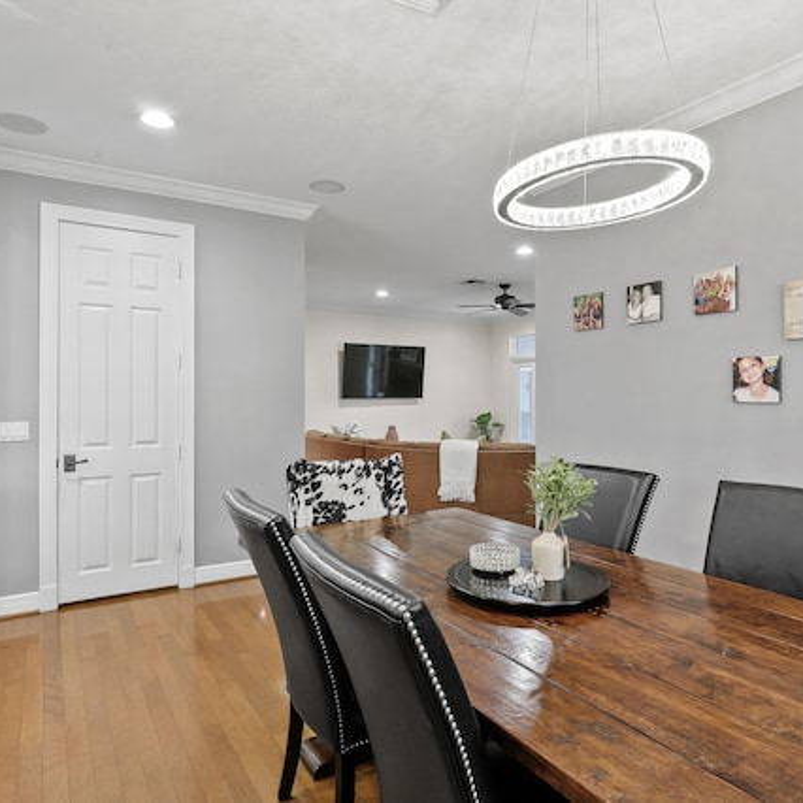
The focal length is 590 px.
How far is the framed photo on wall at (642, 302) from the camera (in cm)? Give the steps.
Edge pixels: (644, 282), (644, 323)
Physical size ≈ 22.3 cm
Size in the image = 323 - 282 = 41 px
Depth = focal length * physical size / size in the image = 590 * 22.3 / 41 = 320.9 cm
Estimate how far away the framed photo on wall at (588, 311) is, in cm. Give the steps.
Edge pixels: (588, 293), (588, 331)
Physical size ≈ 23.0 cm
Size in the image = 331 - 293 = 38 px
Depth = focal length * physical size / size in the image = 590 * 23.0 / 38 = 357.1 cm
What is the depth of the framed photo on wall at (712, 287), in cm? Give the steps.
Edge pixels: (719, 267), (719, 314)
Physical size ≈ 22.3 cm
Size in the image = 314 - 267 = 47 px
Depth = focal length * physical size / size in the image = 590 * 22.3 / 47 = 279.9 cm
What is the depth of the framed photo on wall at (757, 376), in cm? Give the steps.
Edge pixels: (732, 379), (780, 379)
Physical size ≈ 21.8 cm
Size in the image = 780 - 732 = 48 px
Depth = focal length * physical size / size in the image = 590 * 21.8 / 48 = 268.0 cm
